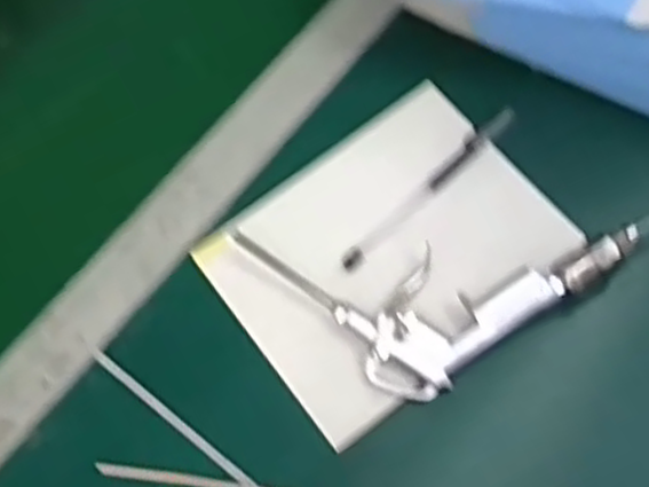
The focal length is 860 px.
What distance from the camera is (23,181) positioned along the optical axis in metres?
0.919

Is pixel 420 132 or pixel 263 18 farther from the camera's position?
pixel 263 18

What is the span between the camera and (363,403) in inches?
19.17

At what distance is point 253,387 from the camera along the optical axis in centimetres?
50.3

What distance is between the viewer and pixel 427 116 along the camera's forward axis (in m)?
0.549

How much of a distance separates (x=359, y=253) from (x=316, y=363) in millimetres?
69

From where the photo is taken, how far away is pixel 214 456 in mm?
491

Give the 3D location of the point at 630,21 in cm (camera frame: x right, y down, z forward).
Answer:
(17.2, -12.5, 47.4)

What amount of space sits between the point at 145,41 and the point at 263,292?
1.721 ft

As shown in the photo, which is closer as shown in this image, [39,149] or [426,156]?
[426,156]

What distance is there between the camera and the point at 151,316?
52.2 centimetres

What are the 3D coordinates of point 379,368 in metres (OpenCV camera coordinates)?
(0.031, 0.068, 0.484)

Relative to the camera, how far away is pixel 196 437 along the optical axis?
495mm

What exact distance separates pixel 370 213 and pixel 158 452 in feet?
0.598

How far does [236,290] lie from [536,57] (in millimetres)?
236

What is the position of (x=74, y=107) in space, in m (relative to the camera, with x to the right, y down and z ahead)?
(-0.271, -0.150, 0.937)

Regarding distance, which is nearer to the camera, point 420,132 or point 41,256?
point 420,132

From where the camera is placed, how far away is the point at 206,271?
53.0cm

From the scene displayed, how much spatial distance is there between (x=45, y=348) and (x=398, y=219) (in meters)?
0.224

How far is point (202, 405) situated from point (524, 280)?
196mm

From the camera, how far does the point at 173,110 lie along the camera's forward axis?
0.976m
